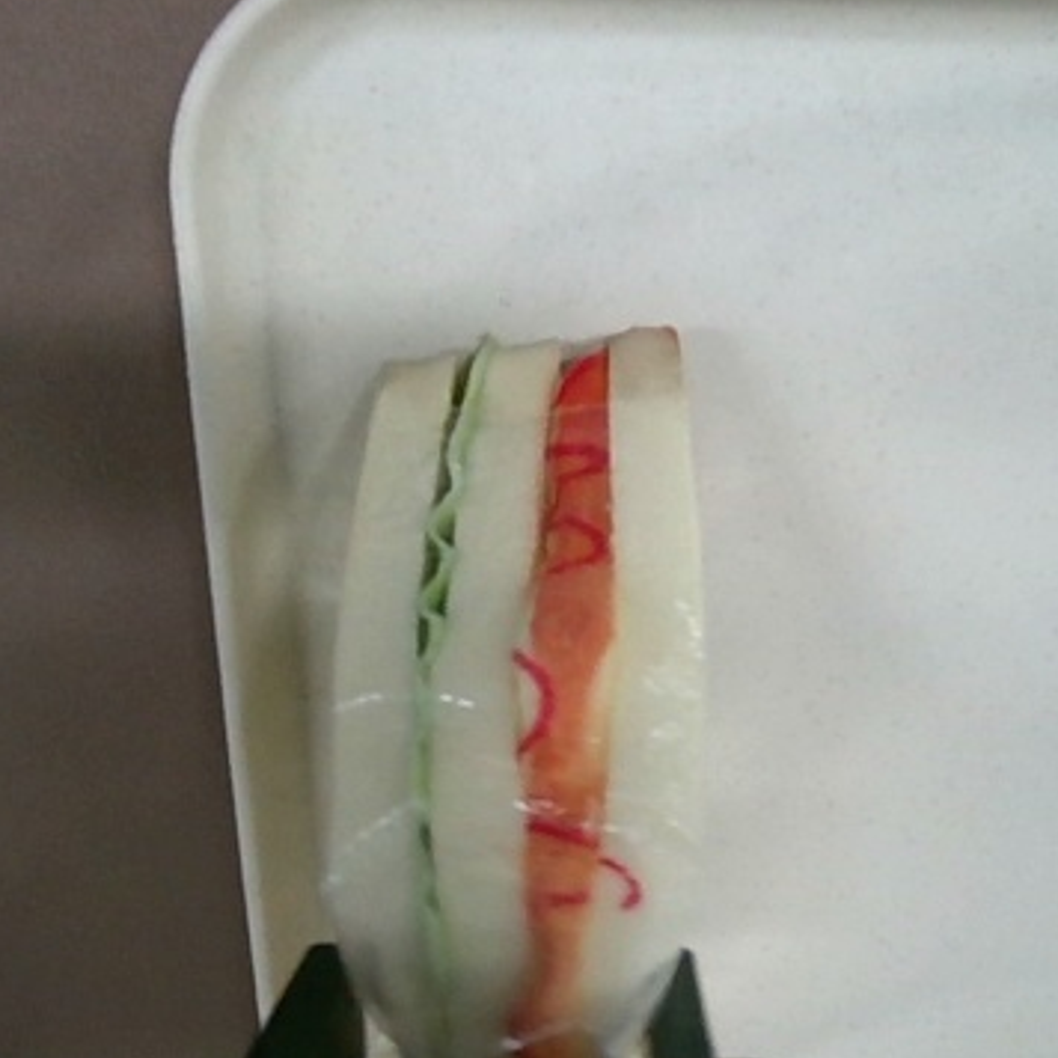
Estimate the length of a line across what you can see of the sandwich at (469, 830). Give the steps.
True span ≈ 4.3 cm
Endpoints: (328, 830), (696, 830)
Span in the image = 696 - 328 = 368 px
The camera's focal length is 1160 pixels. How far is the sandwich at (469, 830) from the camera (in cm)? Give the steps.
Distance from the camera = focal length · true span / span in the image = 1160 · 4.3 / 368 = 13.6 cm
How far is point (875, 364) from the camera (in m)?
0.193
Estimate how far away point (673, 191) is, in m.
0.182
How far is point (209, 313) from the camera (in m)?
0.180
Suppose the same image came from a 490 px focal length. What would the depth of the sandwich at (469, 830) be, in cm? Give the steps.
Distance from the camera = focal length · true span / span in the image = 490 · 4.3 / 368 = 5.7 cm
